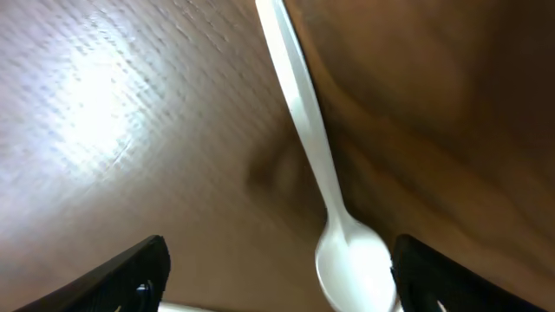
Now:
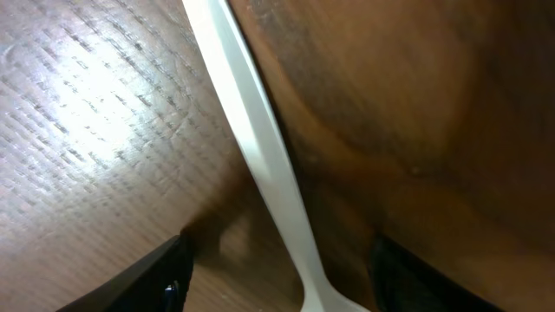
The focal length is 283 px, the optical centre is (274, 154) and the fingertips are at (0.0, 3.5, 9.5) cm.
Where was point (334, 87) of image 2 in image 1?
[352, 66]
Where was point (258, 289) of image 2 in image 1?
[293, 221]
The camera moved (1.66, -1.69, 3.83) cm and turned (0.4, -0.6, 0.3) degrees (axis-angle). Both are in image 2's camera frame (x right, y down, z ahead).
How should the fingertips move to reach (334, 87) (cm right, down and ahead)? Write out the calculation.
Same point in image 1: (352, 66)
Lens distortion: small
Without the rotation = (352, 66) rotated by (-0.4, 0.6, -0.3) degrees = (355, 67)
Shift in x = 355 - 334 = 21 px
Pixels from centre = 355 - 274 = 81 px
Depth = (focal length * move right - pixels from centre * move ahead) / shift = (283 * 1.66 - 81 * 3.83) / 21 = (469.78 - 310.23) / 21 = 159.55 / 21 = 7.6 cm
Right of the camera = (x - centre x) * depth / focal length = (334 - 274) * 7.6 / 283 = 1.6 cm
Down from the camera = (y - centre y) * depth / focal length = (87 - 154) * 7.6 / 283 = -1.8 cm
From the fingertips = (right, down, depth) - fingertips = (1.6, -1.8, 7.6) - (0.0, 3.5, 9.5) = (1.6, -5.3, -1.9) cm
Between the fingers? no
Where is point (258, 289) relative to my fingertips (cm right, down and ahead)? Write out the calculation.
Same point in image 1: (293, 221)
Lens distortion: small
Without the rotation = (293, 221) rotated by (-0.4, 0.6, -0.3) degrees = (296, 223)
Shift in y = 223 - 289 = -66 px
Pixels from centre = 223 - 154 = 69 px
Depth = (focal length * move down - pixels from centre * move ahead) / shift = (283 * (-1.69) - 69 * 3.83) / (-66) = (-478.27 - 264.27) / (-66) = -742.54 / (-66) = 11.3 cm
Right of the camera = (x - centre x) * depth / focal length = (258 - 274) * 11.3 / 283 = -0.6 cm
Down from the camera = (y - centre y) * depth / focal length = (289 - 154) * 11.3 / 283 = 5.4 cm
From the fingertips = (right, down, depth) - fingertips = (-0.6, 5.4, 11.3) - (0.0, 3.5, 9.5) = (-0.6, 1.9, 1.8) cm
Between the fingers? no
